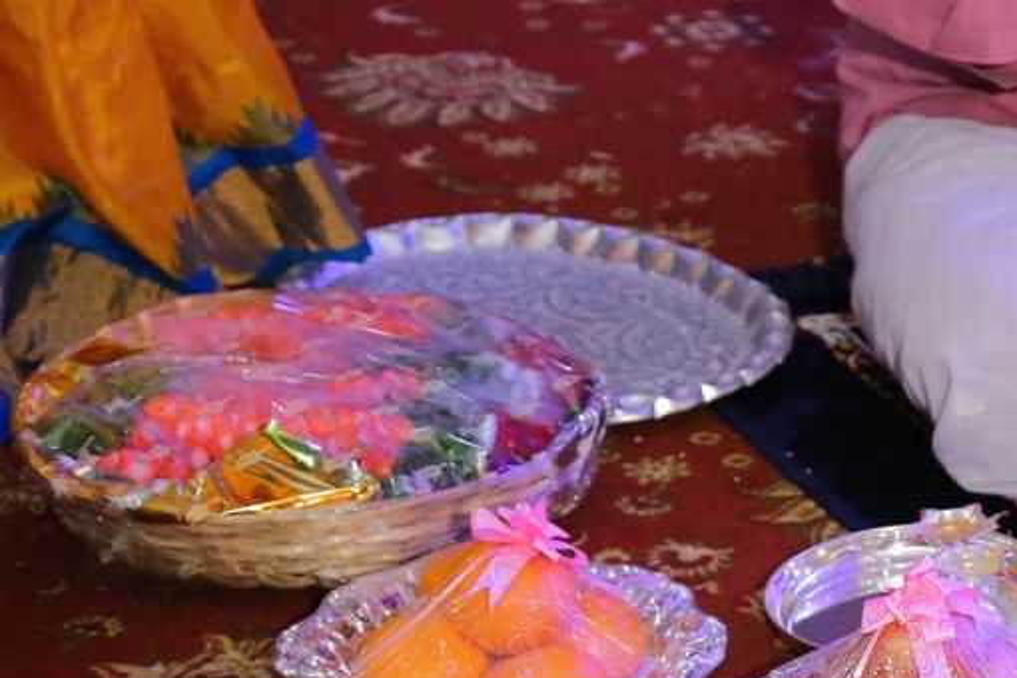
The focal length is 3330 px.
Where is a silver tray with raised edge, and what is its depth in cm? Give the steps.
Pixel: (589, 298)
Edge pixels: (290, 274), (788, 349)
Span in pixels = √((788 - 290)² + (349 - 274)²) = 504 px
Physical span ≈ 39.4 cm
Depth = focal length × physical span / span in pixels = 3330 × 39.4 / 504 = 260.3 cm
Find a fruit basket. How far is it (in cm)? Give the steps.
Pixel: (302, 431)
Edge pixels: (18, 447), (605, 415)
Span in pixels = √((605 - 18)² + (447 - 415)²) = 588 px
Physical span ≈ 37.6 cm
Depth = focal length × physical span / span in pixels = 3330 × 37.6 / 588 = 212.9 cm
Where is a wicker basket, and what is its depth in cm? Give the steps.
Pixel: (310, 527)
Edge pixels: (66, 527), (585, 495)
Span in pixels = √((585 - 66)² + (527 - 495)²) = 520 px
Physical span ≈ 33.0 cm
Depth = focal length × physical span / span in pixels = 3330 × 33.0 / 520 = 211.3 cm
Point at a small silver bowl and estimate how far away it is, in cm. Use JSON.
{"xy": [890, 557], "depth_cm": 215.4}
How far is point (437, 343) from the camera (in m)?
2.23
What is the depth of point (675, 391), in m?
2.41
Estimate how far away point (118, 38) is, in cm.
231.5
